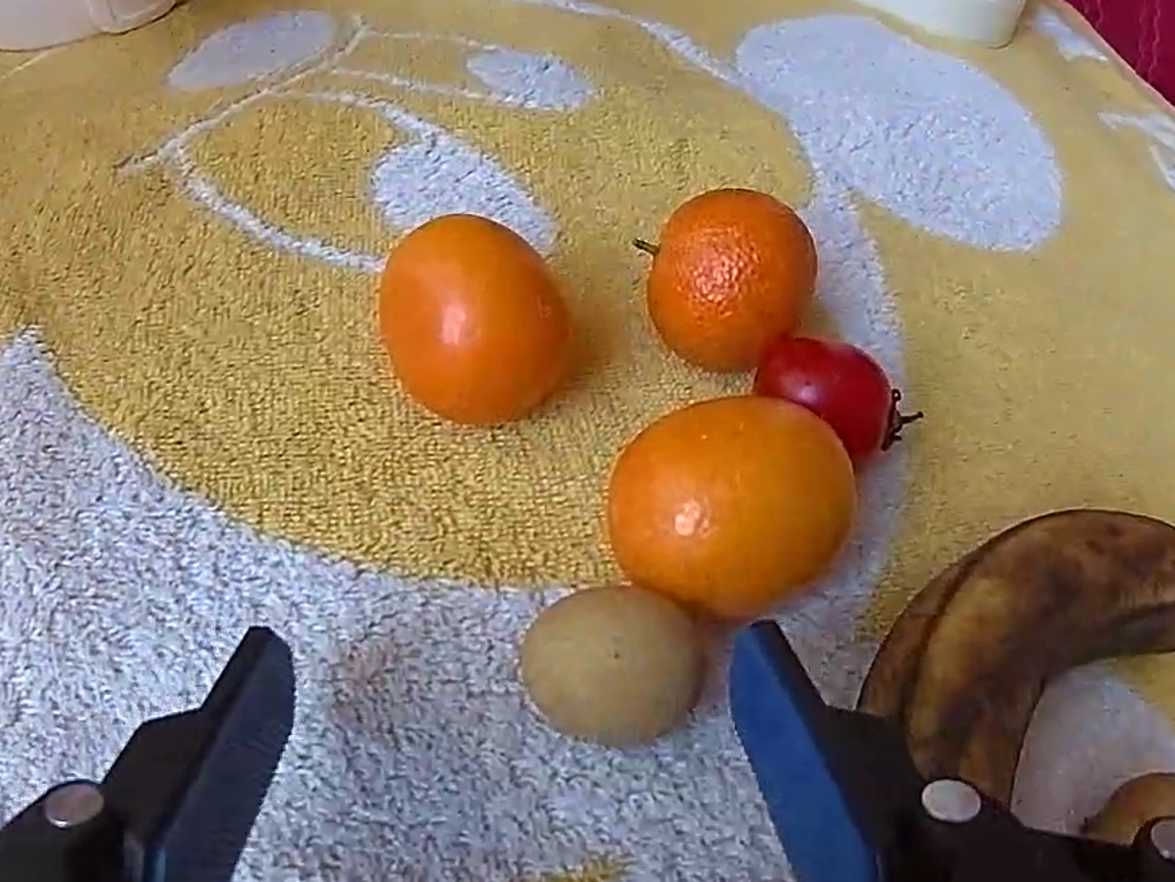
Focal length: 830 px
Q1. Would you mind estimating how wide the small tan fruit at (610, 663) is (cm)? Tell me briefly.
A1. 2.8cm wide.

Q2. Which of these two is further from the camera: the small tan fruit at (610, 663), the red tomato at (829, 389)? Answer in a sentence.
A2. The red tomato is more distant.

